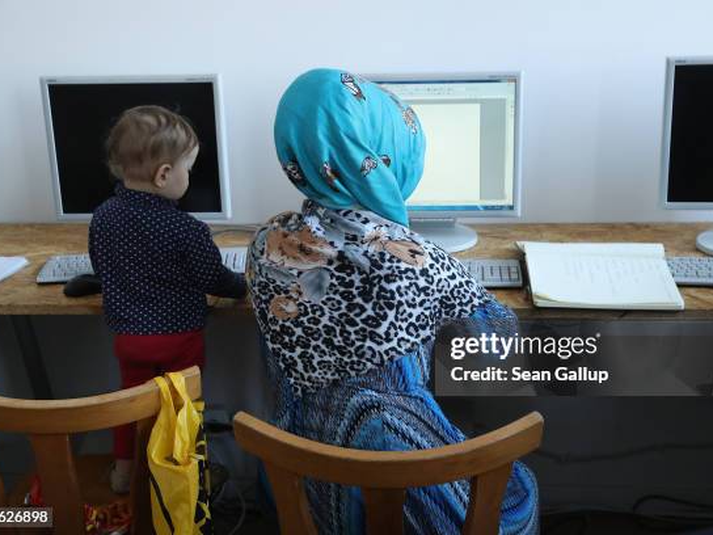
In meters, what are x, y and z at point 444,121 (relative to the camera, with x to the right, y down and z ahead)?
(0.20, -0.34, 1.91)

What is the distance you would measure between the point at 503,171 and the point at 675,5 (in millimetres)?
576

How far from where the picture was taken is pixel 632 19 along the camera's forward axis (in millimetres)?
1981

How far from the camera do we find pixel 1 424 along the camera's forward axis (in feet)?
3.85

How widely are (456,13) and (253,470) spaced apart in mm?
1332

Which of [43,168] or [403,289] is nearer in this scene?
[403,289]

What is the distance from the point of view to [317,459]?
3.33 ft

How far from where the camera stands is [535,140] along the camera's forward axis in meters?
2.08

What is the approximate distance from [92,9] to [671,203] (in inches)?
57.9

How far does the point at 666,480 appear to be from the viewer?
7.27 ft

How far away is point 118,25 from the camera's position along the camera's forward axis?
2.08 metres

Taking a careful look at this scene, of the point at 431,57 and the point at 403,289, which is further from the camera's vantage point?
the point at 431,57

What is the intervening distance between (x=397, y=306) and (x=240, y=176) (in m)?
1.05

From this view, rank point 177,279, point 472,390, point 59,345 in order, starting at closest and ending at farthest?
1. point 177,279
2. point 472,390
3. point 59,345

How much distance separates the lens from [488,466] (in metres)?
1.03

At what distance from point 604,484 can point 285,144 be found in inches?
56.4

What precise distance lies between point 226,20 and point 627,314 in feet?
3.92

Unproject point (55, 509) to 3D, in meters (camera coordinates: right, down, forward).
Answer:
(-0.45, 0.37, 1.26)

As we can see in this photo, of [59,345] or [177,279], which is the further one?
[59,345]

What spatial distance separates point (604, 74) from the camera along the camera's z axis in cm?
202

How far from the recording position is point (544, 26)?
2.00 meters

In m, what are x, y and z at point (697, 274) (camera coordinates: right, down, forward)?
(0.70, 0.01, 1.68)

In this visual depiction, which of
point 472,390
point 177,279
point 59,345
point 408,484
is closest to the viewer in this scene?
point 408,484
